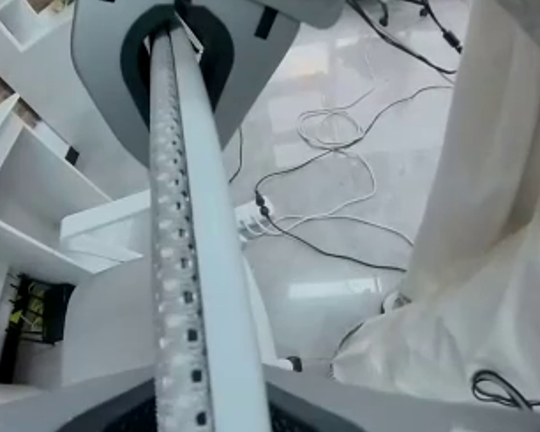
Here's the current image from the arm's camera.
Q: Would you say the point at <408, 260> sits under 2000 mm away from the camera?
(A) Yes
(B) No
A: (A) Yes
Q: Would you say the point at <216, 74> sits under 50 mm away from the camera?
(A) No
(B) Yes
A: (A) No
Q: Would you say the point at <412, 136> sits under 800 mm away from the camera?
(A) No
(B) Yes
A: (A) No
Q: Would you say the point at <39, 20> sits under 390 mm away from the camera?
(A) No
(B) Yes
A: (A) No
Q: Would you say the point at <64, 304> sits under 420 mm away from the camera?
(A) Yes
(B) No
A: (B) No
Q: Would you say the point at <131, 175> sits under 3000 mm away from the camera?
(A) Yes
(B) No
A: (A) Yes
